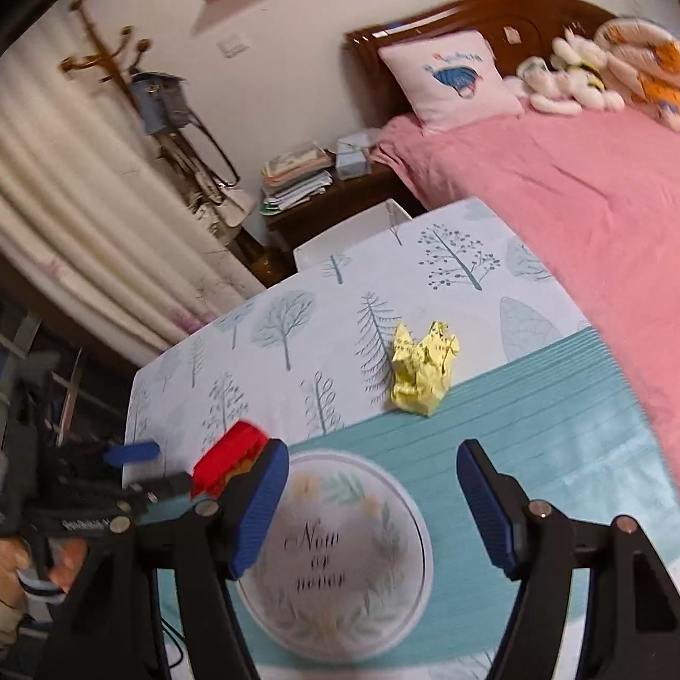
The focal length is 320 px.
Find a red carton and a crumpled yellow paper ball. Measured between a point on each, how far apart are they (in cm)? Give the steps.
Red carton: pixel (228, 458), depth: about 25.0 cm
Crumpled yellow paper ball: pixel (424, 369), depth: about 23.9 cm
Difference in the image plane: about 18.2 cm
Depth difference = 25.0 - 23.9 = 1.1 cm
Straight-line distance = sqrt(difference in the image plane^2 + depth difference^2) = sqrt(18.2^2 + 1.1^2) = 18.2 cm
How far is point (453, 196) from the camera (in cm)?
65.3
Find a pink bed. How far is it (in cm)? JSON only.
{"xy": [633, 236], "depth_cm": 40.8}
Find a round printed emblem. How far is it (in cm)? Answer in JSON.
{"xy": [340, 565], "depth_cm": 22.8}
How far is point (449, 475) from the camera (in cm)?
23.8
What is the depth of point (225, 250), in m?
0.816
